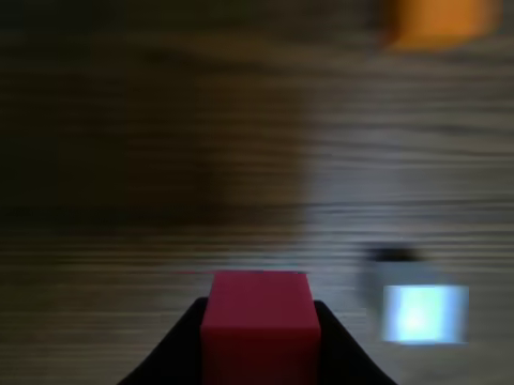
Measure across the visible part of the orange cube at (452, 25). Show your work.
Physical size ≈ 4.9 cm
Edge pixels: (384, 25), (495, 25)
Size in pixels = 495 - 384 = 111 px
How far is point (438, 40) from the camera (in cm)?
13.2
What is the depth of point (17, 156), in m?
0.15
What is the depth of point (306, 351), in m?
0.08
